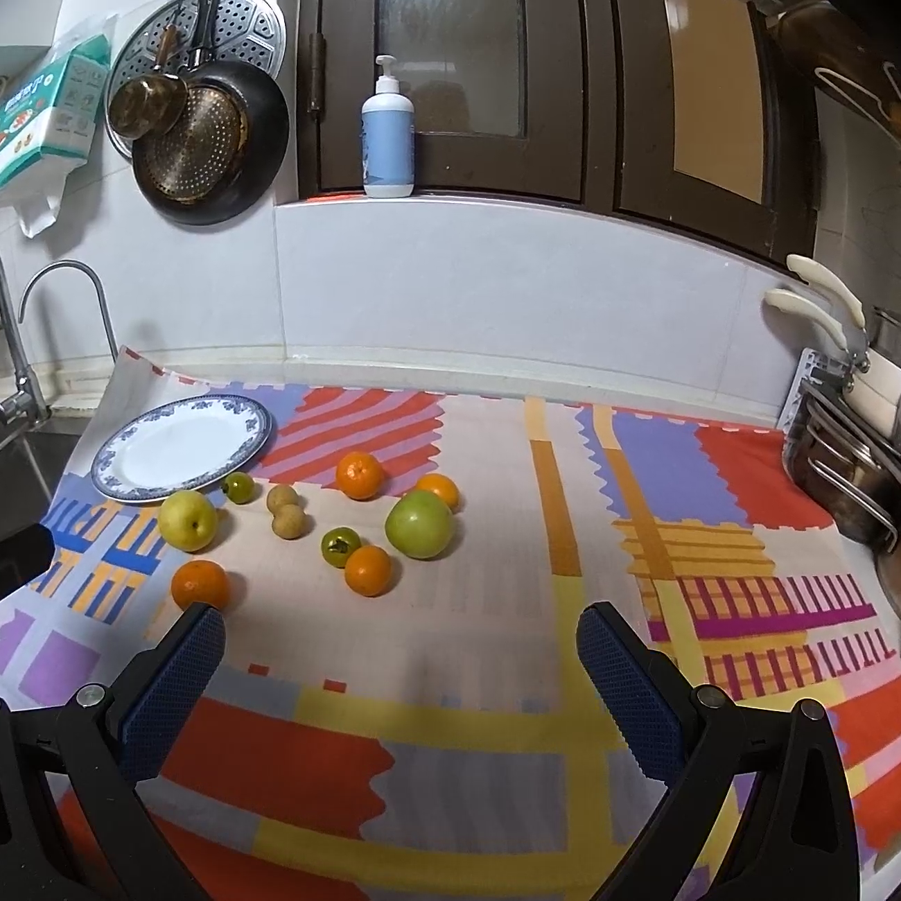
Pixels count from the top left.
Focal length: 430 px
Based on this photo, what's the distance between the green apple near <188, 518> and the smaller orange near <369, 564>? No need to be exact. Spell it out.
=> One hundred forty-five millimetres
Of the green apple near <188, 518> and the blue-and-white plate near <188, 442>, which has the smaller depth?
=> The green apple
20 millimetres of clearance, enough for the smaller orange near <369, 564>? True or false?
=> False
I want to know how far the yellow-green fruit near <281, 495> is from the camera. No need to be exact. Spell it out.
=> Three hundred forty-four millimetres
